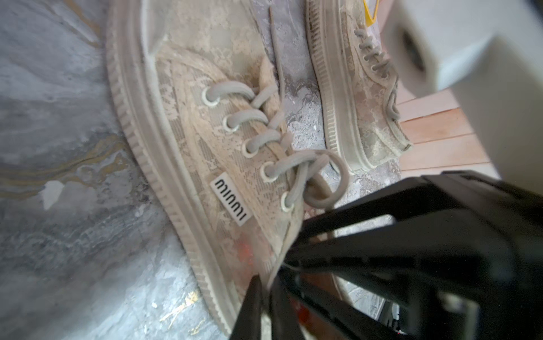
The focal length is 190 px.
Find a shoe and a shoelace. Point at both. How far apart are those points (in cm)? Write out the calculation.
Shoe: at (189, 65), depth ≈ 9.4 cm
Shoelace: at (310, 161), depth ≈ 9.7 cm
Gap across the image ≈ 7.5 cm
Depth gap = 9.7 - 9.4 = 0.3 cm
Total distance = sqrt(gap across the image^2 + depth gap^2) = sqrt(7.5^2 + 0.3^2) = 7.5 cm
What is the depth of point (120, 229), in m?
0.107
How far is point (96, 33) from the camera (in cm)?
10.5
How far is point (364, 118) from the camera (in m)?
0.219
